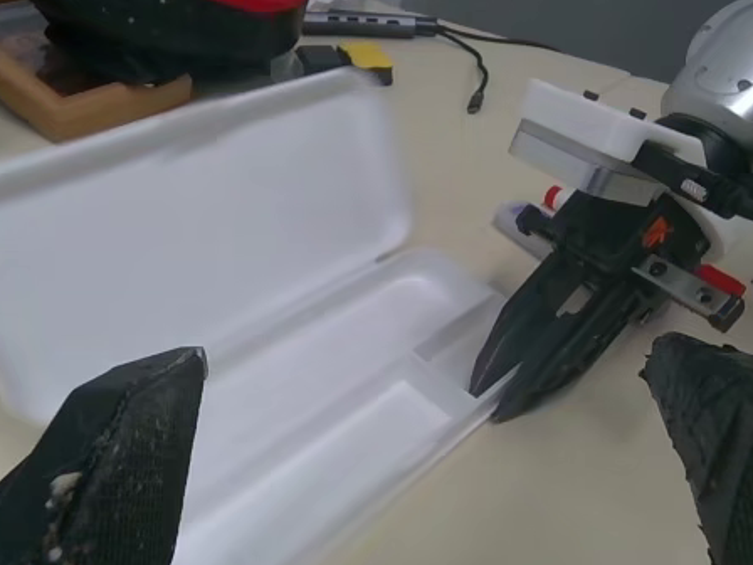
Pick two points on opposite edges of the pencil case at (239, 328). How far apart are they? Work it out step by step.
Real size ≈ 18.0 cm
Edge pixels: (119, 128), (357, 524)
Apparent size = √((357 - 119)² + (524 - 128)²) = 462 px
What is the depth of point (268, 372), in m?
0.289
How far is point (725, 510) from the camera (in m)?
0.082
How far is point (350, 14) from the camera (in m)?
0.674
